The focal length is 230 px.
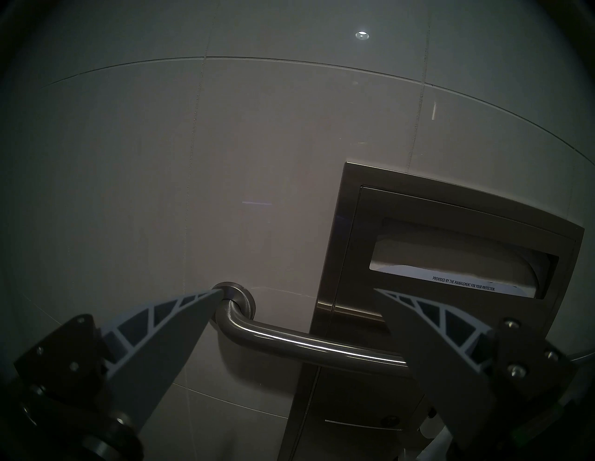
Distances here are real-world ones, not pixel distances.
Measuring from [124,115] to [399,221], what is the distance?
46.7cm

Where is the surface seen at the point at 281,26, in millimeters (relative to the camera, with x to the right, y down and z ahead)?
(-21, -285, 271)

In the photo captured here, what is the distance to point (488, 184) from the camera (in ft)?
0.924

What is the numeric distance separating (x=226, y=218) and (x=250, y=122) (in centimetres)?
14.3

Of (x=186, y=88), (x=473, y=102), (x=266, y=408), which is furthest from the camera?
(x=266, y=408)

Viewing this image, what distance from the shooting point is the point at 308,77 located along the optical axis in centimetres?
28.4

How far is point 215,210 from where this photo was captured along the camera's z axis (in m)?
0.339

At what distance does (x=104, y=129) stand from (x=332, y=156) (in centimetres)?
39.4

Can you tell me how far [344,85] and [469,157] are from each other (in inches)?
7.72

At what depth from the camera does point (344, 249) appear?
321 mm

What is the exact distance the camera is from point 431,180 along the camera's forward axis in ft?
0.939

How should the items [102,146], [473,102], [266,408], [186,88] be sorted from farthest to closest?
[266,408] > [102,146] > [186,88] > [473,102]

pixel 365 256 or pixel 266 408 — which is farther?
pixel 266 408

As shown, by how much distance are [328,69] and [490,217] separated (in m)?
0.302

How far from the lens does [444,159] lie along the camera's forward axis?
0.931 feet

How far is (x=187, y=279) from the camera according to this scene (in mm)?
372

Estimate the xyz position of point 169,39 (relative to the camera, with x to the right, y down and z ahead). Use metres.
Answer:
(-0.200, -0.303, 0.289)

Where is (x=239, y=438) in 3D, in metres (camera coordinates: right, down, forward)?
(-0.137, 0.490, 0.456)

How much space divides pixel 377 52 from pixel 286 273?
33.8cm

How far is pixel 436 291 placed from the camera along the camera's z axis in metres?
0.318

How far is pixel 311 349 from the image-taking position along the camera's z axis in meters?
0.292

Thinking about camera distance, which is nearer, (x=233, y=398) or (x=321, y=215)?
(x=321, y=215)

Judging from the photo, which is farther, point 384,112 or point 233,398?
point 233,398
